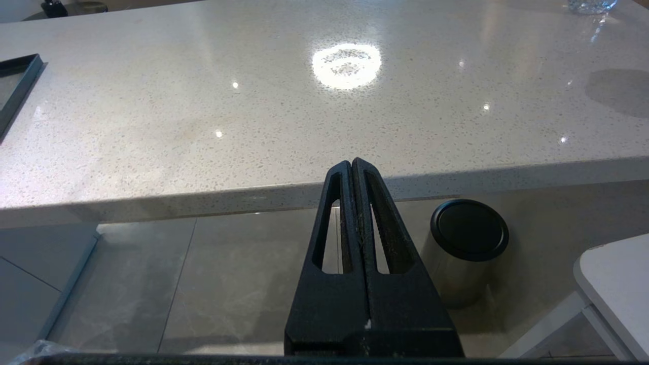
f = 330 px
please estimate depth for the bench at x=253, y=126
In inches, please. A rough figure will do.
16
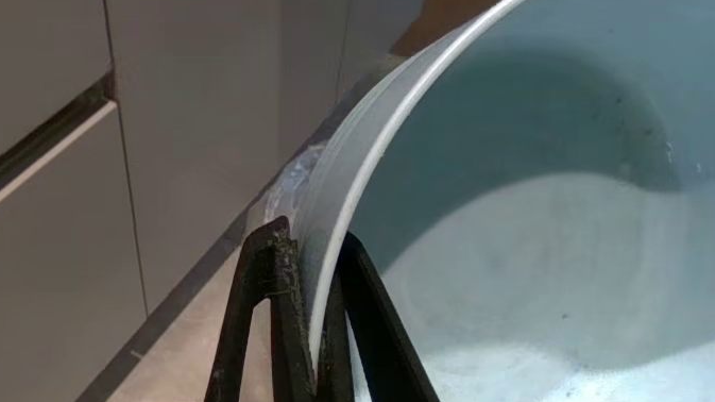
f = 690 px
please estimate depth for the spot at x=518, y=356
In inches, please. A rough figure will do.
9
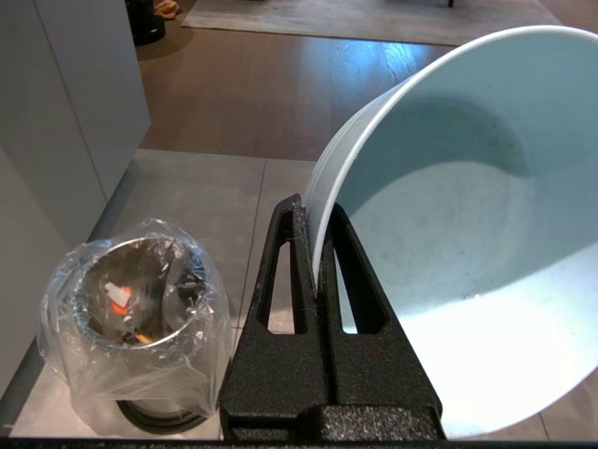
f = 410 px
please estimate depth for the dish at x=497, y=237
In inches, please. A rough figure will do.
8
